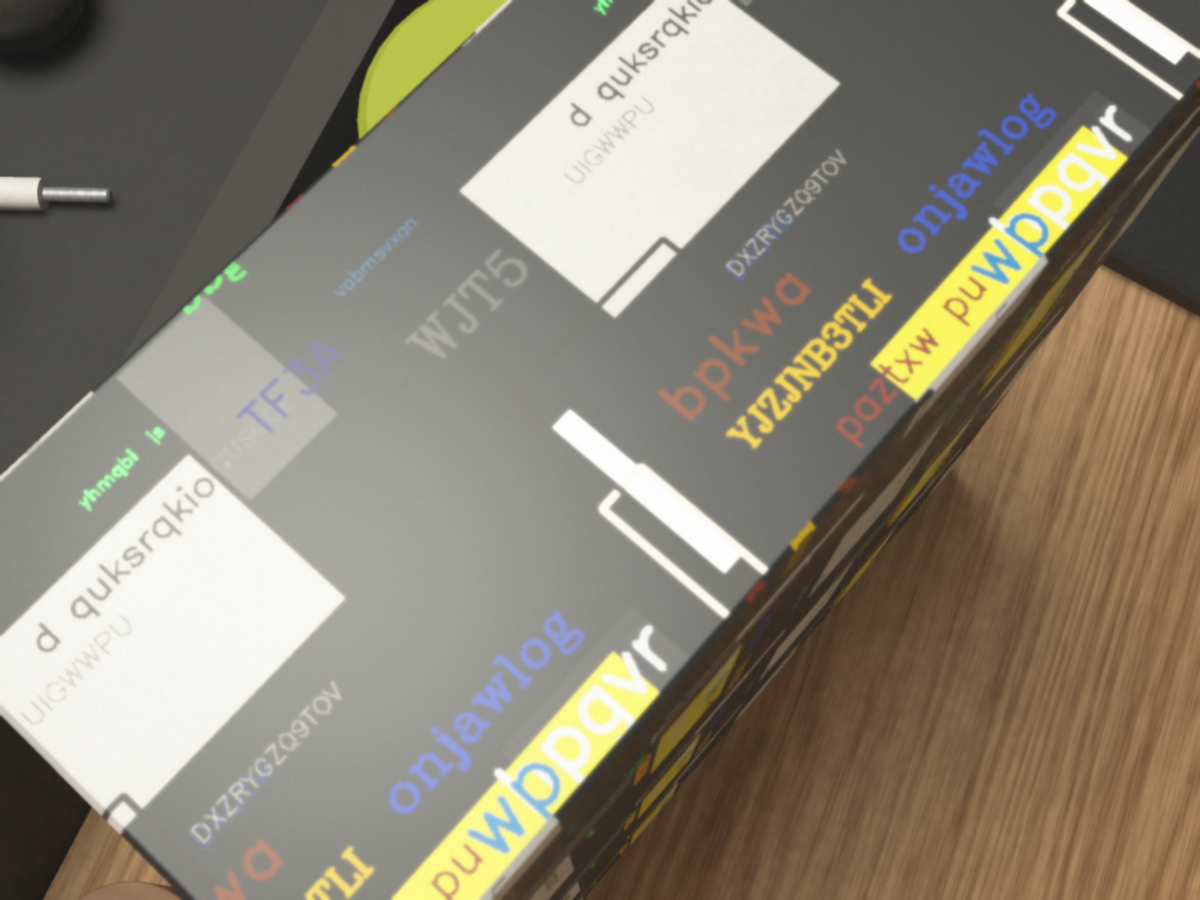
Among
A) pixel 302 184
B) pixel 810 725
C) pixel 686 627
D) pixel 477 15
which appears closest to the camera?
pixel 686 627

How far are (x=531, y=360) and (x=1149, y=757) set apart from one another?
26.2 cm

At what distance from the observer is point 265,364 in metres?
0.151

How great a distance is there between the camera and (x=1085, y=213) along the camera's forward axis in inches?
6.18

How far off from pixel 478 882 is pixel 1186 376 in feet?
1.009

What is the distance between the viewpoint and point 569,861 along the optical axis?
7.68 inches

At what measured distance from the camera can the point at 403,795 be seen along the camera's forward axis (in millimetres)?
137

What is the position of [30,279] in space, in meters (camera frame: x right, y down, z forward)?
(-0.150, -0.045, 0.394)

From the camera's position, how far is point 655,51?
0.163m

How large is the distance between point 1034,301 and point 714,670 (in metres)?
0.061

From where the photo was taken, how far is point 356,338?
152 mm

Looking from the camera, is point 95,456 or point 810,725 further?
point 810,725

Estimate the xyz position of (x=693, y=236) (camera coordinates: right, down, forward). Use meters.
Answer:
(0.010, -0.022, 0.156)

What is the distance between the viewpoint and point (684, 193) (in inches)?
6.19

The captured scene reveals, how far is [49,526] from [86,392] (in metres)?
0.252

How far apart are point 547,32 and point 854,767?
0.781 ft

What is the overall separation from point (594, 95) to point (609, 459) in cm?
4.1

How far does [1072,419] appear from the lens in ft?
1.264

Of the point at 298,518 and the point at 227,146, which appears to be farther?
the point at 227,146

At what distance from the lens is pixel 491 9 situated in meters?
0.308

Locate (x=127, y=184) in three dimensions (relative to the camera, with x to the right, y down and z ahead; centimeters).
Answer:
(-12.7, -7.2, 40.3)

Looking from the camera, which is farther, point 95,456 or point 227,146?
point 227,146

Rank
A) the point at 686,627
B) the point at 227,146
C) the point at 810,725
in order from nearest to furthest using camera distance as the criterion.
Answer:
the point at 686,627 < the point at 810,725 < the point at 227,146
